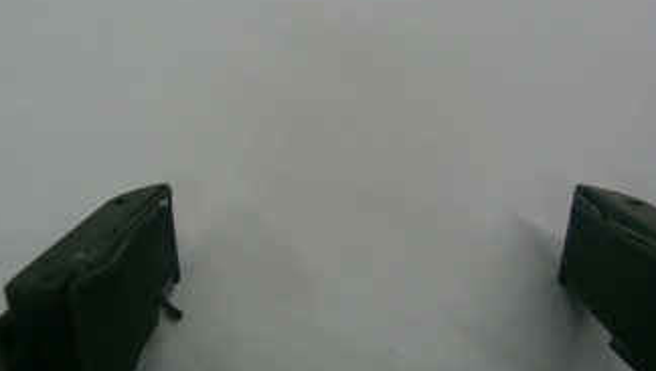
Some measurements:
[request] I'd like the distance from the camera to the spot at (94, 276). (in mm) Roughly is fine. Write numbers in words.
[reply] Sixty-two millimetres.
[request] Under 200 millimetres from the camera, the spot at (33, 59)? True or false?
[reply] True.
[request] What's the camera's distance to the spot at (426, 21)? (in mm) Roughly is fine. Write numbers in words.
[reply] One hundred forty millimetres.
